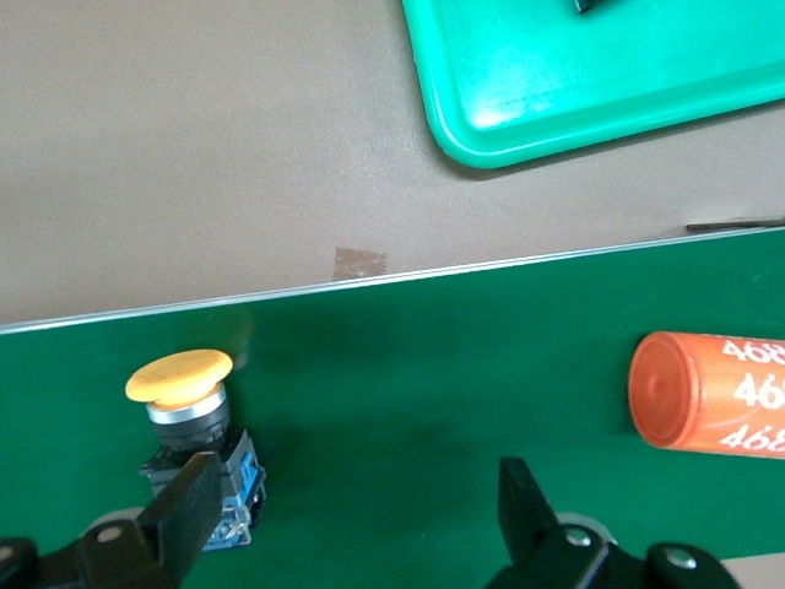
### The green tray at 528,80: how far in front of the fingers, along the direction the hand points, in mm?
110 millimeters

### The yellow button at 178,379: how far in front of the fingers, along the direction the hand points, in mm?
21 millimeters

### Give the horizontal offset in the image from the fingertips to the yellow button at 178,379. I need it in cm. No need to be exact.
7 centimeters to the left

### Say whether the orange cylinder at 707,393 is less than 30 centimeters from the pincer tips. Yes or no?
yes

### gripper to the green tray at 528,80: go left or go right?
right

